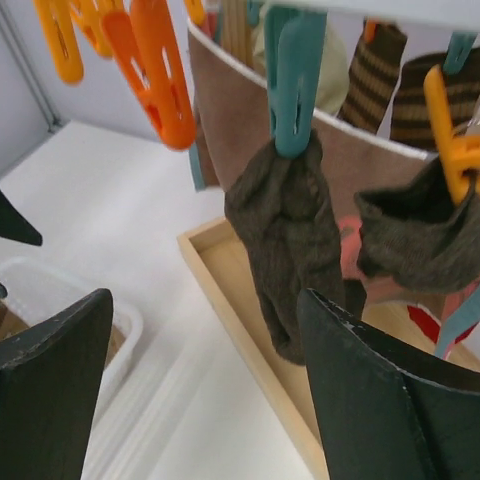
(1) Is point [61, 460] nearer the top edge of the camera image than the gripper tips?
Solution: no
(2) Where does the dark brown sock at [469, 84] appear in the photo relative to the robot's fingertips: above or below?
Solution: above
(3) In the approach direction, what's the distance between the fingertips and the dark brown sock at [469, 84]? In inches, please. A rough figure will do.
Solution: approx. 8 in
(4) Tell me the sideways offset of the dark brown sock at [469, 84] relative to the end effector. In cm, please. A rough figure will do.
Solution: right: 20 cm
